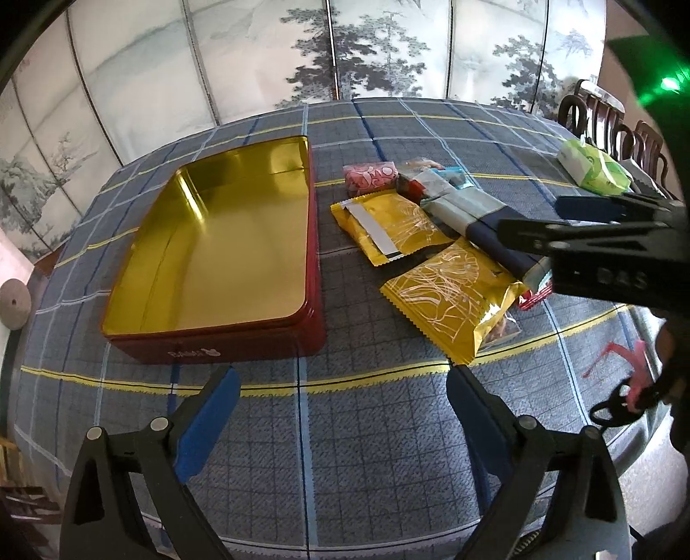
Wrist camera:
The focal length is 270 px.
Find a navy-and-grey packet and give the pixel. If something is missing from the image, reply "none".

<483, 216>

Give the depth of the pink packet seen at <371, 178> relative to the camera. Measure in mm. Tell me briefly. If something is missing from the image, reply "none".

About 238 millimeters from the camera.

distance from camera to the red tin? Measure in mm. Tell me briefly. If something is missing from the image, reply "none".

About 233 millimeters.

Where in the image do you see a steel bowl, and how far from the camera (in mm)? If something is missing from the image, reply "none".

none

